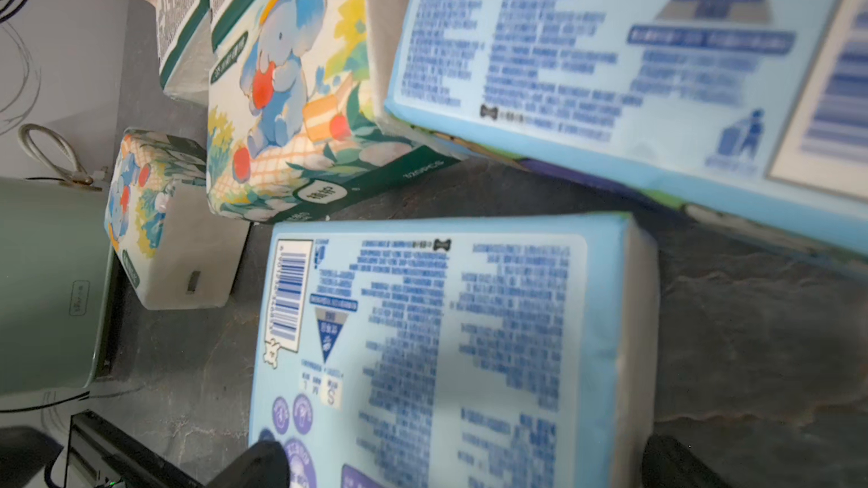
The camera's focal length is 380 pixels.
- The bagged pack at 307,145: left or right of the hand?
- Left.
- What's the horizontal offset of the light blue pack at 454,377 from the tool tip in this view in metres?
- Left 0.003 metres.
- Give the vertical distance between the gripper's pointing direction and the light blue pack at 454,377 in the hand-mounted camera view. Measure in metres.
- Up 0.020 metres.
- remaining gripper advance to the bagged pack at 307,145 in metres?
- 0.083 metres.
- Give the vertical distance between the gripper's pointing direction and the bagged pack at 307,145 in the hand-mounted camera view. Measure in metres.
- Up 0.053 metres.
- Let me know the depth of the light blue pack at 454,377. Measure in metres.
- 0.090 metres.
